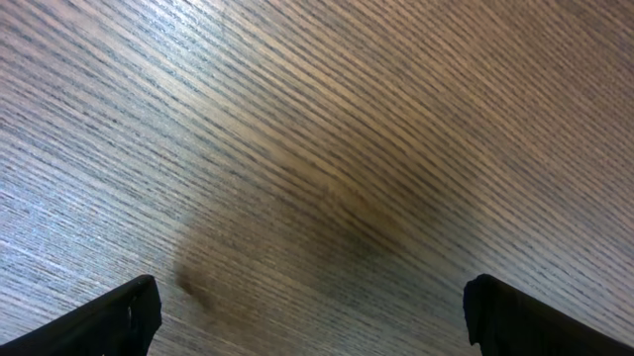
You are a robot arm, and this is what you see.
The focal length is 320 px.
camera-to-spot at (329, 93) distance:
10.5 centimetres
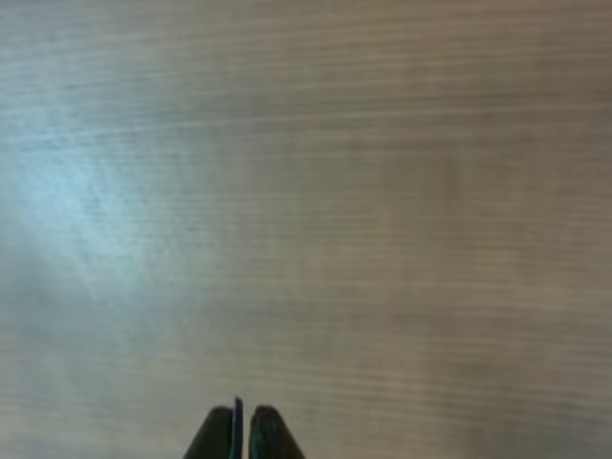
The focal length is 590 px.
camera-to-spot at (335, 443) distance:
16.6 centimetres
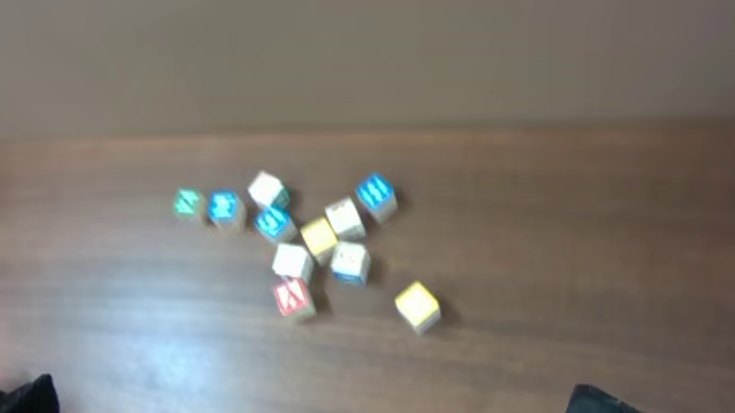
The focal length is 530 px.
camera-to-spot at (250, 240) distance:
60.1 centimetres
